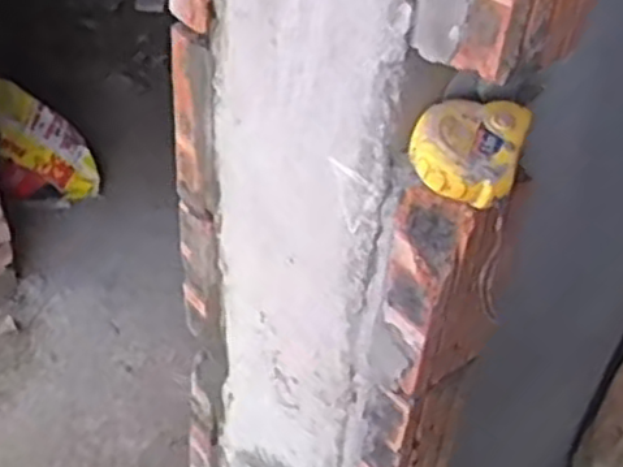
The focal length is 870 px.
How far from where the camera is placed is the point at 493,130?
62.5 centimetres

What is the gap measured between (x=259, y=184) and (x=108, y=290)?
1.367 meters

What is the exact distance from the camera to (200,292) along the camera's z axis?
0.998m

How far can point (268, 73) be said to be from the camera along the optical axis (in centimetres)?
72.3

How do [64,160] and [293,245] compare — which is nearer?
[293,245]

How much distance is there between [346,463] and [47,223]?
1.566 meters

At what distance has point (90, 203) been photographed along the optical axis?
7.487 feet

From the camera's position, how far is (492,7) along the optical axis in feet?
1.705

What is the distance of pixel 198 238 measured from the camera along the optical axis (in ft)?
3.109

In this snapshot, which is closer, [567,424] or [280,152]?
[280,152]

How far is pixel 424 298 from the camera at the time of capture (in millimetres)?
679

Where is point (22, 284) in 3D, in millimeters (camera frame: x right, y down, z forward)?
(-675, 119, 2031)

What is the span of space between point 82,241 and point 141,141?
1.236 ft

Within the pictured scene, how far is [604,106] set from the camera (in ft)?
6.110

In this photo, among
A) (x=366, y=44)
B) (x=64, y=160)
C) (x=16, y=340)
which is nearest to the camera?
(x=366, y=44)

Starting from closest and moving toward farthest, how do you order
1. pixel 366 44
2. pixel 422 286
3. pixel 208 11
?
pixel 366 44, pixel 422 286, pixel 208 11

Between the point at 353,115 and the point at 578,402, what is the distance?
2.792 feet

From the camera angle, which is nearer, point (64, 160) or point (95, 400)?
point (95, 400)

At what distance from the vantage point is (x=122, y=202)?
2254 millimetres

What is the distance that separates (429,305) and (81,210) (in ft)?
5.709

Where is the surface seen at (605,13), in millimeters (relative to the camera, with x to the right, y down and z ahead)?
(553, -414, 1653)

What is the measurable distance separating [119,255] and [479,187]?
163.6cm

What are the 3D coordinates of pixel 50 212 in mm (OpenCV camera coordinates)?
(-678, -53, 2256)
